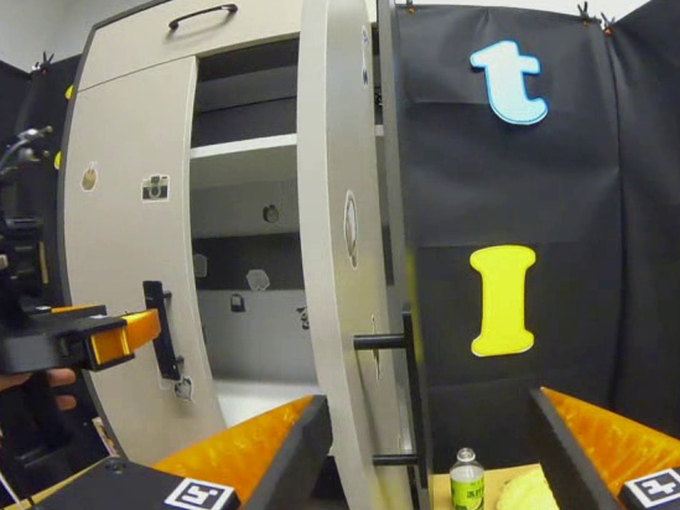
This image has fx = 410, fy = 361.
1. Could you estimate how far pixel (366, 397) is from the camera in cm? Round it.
23 centimetres
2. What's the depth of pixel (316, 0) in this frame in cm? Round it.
18 centimetres
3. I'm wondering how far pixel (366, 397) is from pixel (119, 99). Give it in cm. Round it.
53 centimetres
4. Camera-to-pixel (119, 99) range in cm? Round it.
47 centimetres
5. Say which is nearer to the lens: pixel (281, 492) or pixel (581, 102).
pixel (281, 492)
